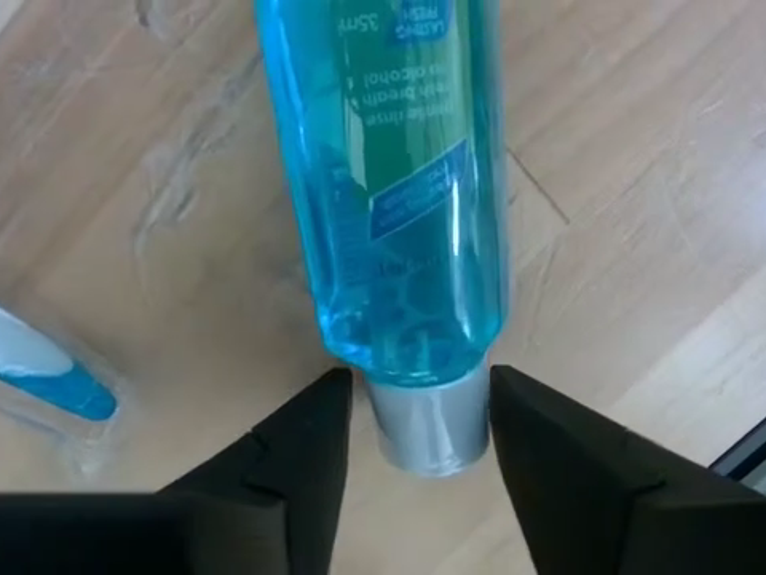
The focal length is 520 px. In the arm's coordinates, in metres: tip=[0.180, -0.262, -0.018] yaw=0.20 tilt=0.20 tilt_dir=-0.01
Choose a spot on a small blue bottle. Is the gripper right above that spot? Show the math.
Small blue bottle: pixel (386, 176)
Going straight down, the gripper lands at: (414, 382)
Error right in the picture ≈ -0.011 m
Error up in the picture ≈ 0.047 m
Picture right, in the arm's axes = (cos(yaw), sin(yaw)) = (cos(0.20), sin(0.20)) = (0.980, 0.199)
Picture up, in the arm's axes = (-sin(yaw), cos(yaw)) = (-0.199, 0.980)
Move = error right × picture right + error up × picture up = -0.011 × (0.980, 0.199) + 0.047 × (-0.199, 0.980) = (-0.020, 0.044) m
Goal = tip + move = (0.180, -0.262) + (-0.020, 0.044) = (0.160, -0.218) m
Length of the move = √((-0.020)² + 0.044²) = 0.048 m
Lined up (within 0.02 m)? 0.048 ≥ 0.02, so no
